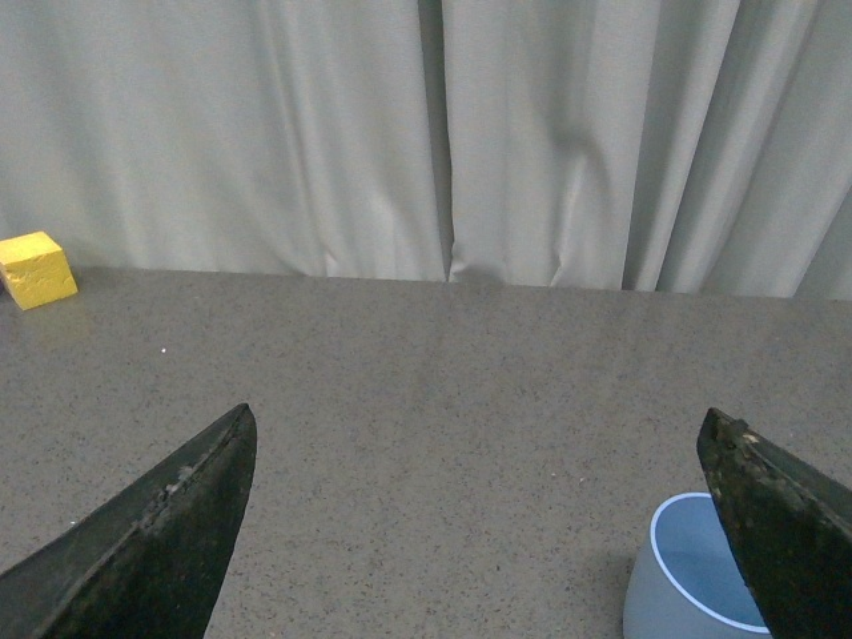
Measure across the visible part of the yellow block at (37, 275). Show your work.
Actual size ≈ 8.1 cm
Edges: (24, 236), (47, 304)
Size in pixels = √((47 - 24)² + (304 - 236)²) = 72 px
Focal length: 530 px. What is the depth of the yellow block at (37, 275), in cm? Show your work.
Distance = focal length · actual size / size in pixels = 530 · 8.1 / 72 = 59.6 cm
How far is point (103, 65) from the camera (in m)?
0.534
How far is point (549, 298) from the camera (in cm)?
68.6
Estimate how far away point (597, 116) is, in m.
0.571
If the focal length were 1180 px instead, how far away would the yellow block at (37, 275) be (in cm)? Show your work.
Distance = focal length · actual size / size in pixels = 1180 · 8.1 / 72 = 132.8 cm
